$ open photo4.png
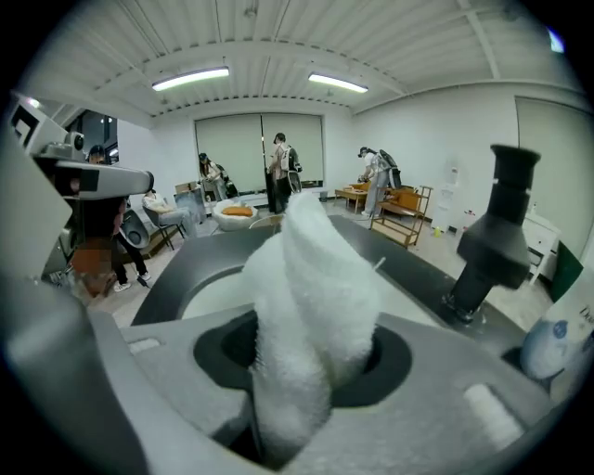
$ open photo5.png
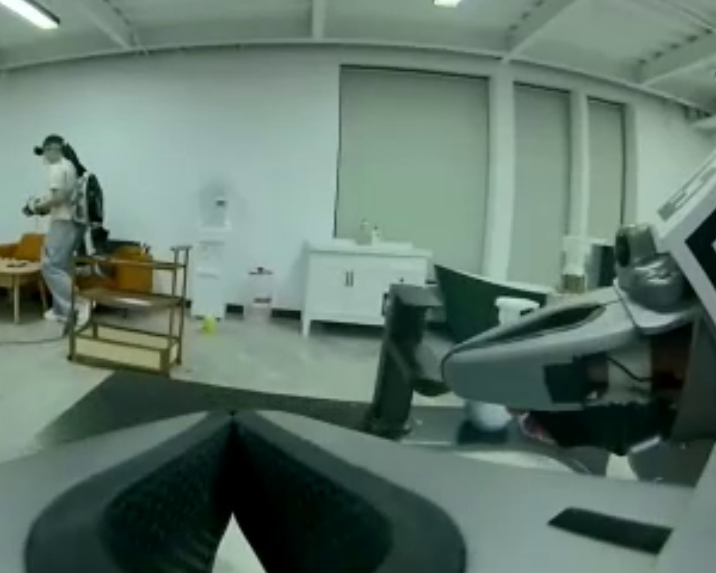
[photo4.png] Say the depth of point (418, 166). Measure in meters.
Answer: 2.31
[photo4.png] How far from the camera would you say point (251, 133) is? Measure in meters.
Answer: 3.16
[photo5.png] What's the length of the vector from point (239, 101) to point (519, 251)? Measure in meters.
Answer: 3.25
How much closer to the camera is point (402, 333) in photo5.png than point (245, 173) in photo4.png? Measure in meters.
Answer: 3.09
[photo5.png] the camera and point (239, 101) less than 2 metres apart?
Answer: No.
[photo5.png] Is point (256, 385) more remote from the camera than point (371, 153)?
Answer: No.
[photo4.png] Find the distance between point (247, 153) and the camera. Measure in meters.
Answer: 3.35
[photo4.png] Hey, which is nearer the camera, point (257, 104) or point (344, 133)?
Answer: point (257, 104)
